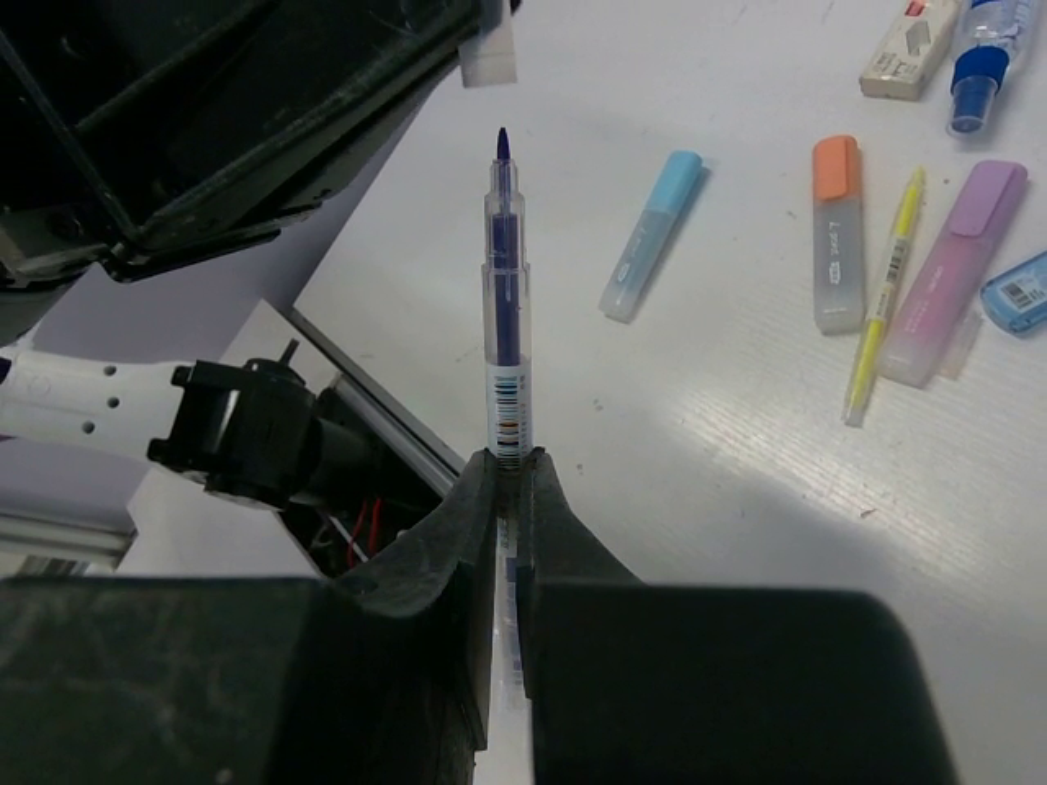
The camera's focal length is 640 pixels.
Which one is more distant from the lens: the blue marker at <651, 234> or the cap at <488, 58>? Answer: blue marker
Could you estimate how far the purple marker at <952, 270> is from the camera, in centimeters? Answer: 30.0
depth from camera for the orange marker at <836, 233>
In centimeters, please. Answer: 34.0
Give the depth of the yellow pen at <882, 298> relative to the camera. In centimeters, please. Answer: 31.9
